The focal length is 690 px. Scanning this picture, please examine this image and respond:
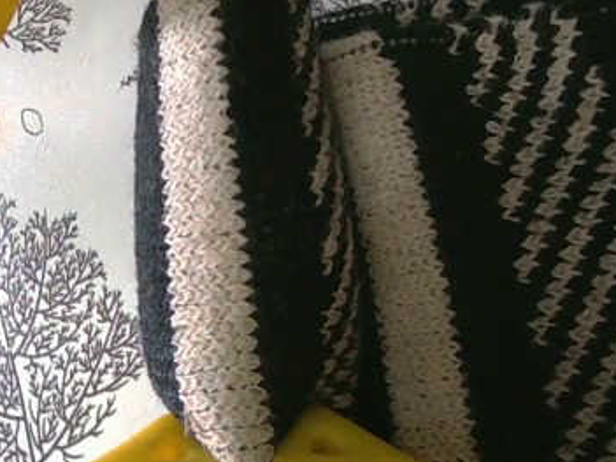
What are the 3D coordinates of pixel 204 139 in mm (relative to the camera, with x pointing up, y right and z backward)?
(11, -12, -81)

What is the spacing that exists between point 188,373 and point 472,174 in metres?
0.044

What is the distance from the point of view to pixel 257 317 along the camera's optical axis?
3.11 inches

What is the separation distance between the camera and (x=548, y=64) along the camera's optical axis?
0.299ft

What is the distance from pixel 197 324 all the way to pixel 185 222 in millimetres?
12

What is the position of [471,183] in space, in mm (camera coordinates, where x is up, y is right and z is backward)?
(6, 21, -92)

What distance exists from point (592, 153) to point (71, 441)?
95 millimetres

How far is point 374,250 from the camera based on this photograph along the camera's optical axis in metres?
0.094

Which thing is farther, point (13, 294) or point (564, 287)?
point (13, 294)

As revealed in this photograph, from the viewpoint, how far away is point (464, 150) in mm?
92

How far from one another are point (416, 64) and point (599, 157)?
26 mm

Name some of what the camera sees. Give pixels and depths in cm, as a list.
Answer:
- tight tube [232,211]: 8.0 cm
- black-and-cream striped sock [548,211]: 9.0 cm

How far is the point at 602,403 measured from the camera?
0.289ft

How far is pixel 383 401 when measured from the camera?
93 millimetres

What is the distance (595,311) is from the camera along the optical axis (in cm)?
8.9

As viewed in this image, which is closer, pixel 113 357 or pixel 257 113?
pixel 257 113

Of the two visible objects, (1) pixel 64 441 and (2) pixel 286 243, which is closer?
(2) pixel 286 243

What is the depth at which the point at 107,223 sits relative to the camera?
0.119 meters
